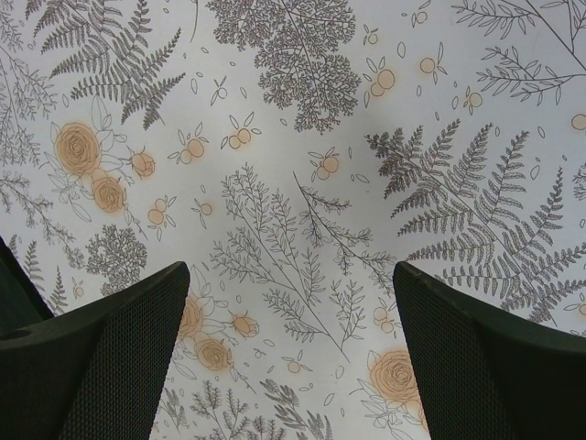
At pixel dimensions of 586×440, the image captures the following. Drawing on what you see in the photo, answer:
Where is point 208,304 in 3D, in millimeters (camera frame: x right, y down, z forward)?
(-64, 61, 271)

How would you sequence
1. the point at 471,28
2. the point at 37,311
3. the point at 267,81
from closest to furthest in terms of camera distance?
the point at 471,28 < the point at 267,81 < the point at 37,311

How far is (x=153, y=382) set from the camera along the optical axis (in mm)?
112

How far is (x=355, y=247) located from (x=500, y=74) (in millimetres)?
129

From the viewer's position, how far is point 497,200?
21.2cm

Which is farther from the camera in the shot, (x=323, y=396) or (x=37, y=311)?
(x=37, y=311)

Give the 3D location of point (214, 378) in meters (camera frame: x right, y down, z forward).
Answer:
(-0.062, 0.122, 0.283)

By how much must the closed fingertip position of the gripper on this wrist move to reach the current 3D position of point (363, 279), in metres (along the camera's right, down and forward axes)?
(0.048, 0.018, 0.091)

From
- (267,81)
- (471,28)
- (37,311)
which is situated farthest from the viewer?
(37,311)

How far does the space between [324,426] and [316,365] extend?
5.1cm

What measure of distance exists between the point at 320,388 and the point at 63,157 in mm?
262

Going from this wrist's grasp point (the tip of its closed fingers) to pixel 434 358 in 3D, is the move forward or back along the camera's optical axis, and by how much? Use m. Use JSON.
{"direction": "back", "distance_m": 0.043}

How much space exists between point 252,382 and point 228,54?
236mm

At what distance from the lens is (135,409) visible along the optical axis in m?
0.100

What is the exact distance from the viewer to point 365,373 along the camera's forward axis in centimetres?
25.3

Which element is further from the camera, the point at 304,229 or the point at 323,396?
the point at 323,396

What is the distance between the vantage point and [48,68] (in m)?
0.262

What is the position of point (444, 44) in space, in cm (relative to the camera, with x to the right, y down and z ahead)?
(8.6, -10.2, 20.3)

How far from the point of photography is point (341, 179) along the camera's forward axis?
9.08 inches

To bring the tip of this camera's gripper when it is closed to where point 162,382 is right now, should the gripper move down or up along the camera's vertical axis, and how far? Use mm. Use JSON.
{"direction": "down", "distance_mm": 34}

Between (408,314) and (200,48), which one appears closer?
(408,314)

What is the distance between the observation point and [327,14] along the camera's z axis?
21.3 centimetres

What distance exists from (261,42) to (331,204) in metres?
0.112

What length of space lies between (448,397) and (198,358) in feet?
0.745

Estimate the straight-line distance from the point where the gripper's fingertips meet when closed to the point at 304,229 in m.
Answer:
0.095

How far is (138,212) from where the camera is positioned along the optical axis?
269 millimetres

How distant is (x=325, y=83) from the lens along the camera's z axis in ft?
0.726
